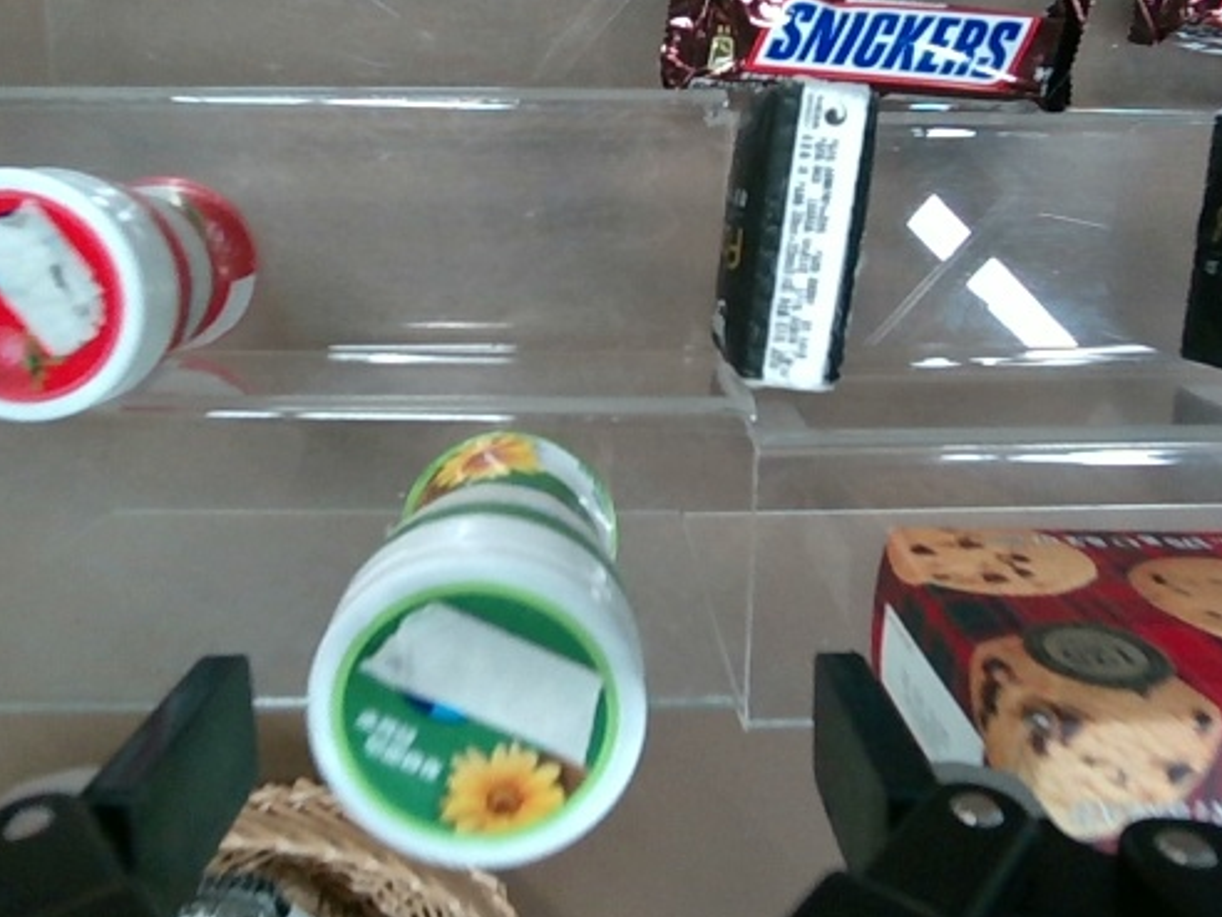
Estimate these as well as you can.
Prompt: If you stretched a string from the red-lidded bottle at (40, 291) straight to the sunflower at (505, 791), how long would it be?
Response: It's about 14.0 cm.

Prompt: farther from camera: the red-lidded bottle at (40, 291) or the cookie box at (1133, 697)?
Response: The farther one is the red-lidded bottle.

Prompt: What's the grasp width for the sunflower at (505, 791)?
Response: Just about 1.8 cm.

Prompt: What is the depth value of the sunflower at (505, 791)?
Response: Its depth is about 15.5 cm.

